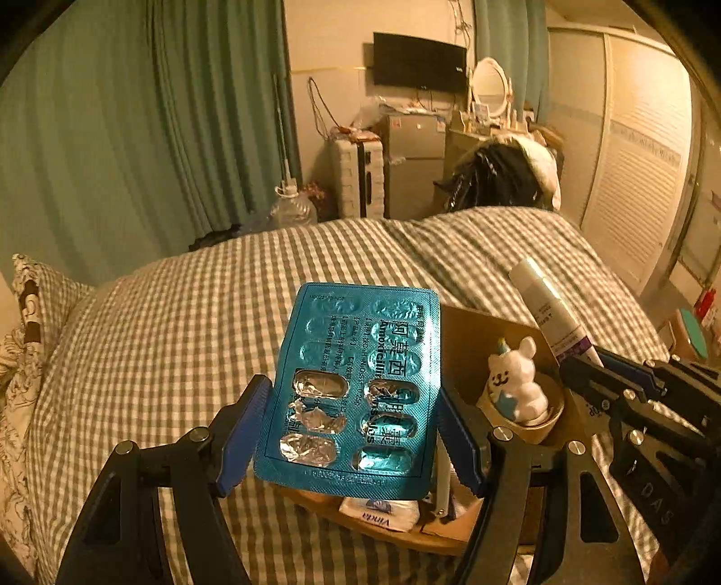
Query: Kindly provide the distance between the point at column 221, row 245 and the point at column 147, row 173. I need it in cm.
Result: 130.5
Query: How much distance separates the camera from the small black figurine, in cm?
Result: Not in the image.
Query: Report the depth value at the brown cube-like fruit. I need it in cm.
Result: No brown cube-like fruit in this image.
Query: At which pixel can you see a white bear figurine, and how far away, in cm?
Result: column 518, row 383, 18.0 centimetres
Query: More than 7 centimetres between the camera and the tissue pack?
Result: Yes.
